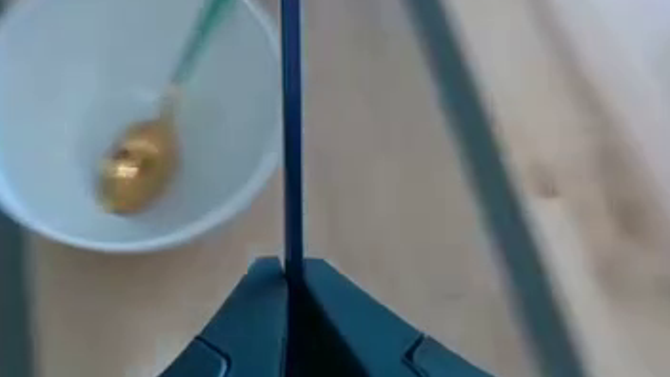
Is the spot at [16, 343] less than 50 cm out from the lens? Yes
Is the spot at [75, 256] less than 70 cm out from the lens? Yes
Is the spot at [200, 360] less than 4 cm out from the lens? No
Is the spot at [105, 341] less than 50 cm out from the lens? Yes
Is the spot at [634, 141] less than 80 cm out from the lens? Yes
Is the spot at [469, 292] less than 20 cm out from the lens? No
